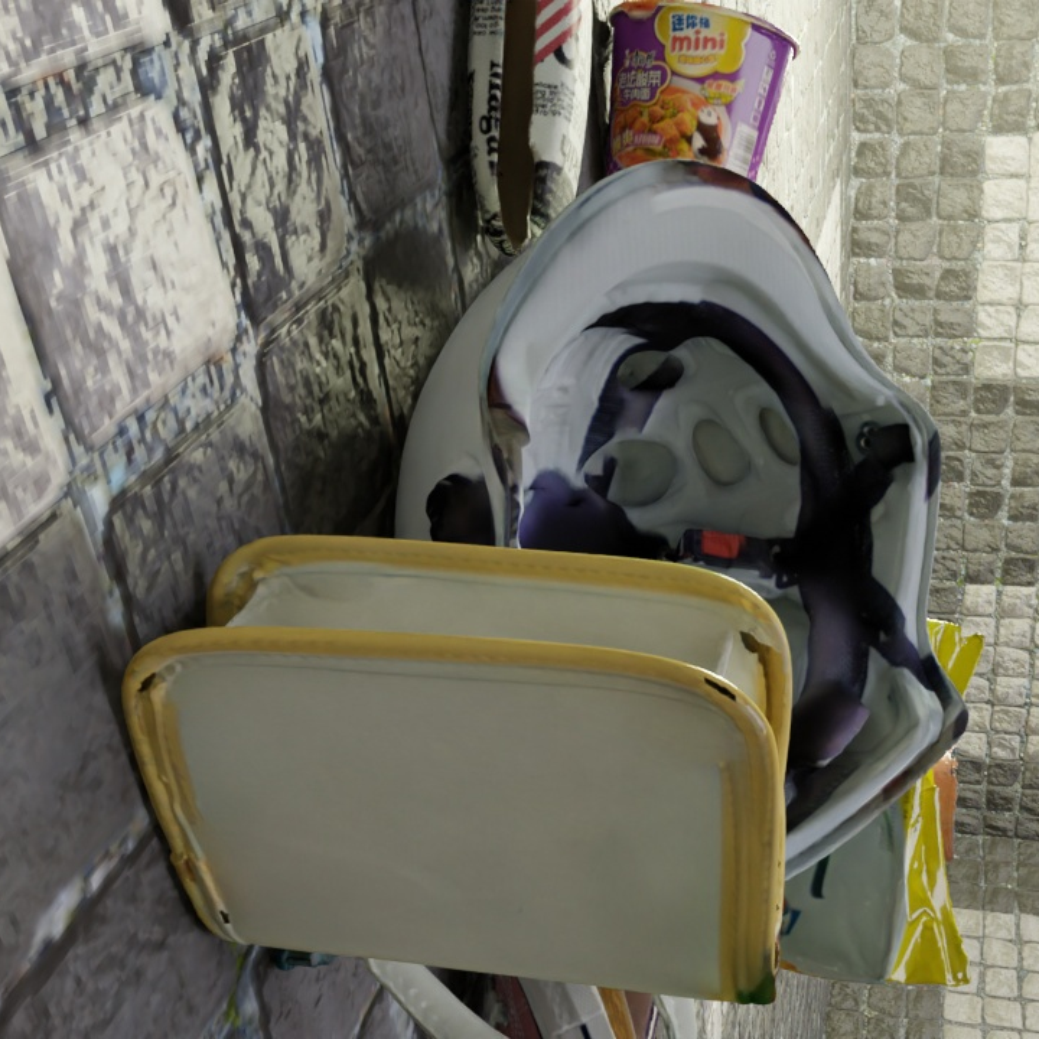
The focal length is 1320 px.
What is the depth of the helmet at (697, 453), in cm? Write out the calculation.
Opposite edges: (470, 307), (960, 738)
Physical size ≈ 25.2 cm
Size in pixels = sqrt((960 - 470)^2 + (738 - 307)^2) = 653 px
Distance from the camera = focal length * physical size / size in pixels = 1320 * 25.2 / 653 = 50.9 cm
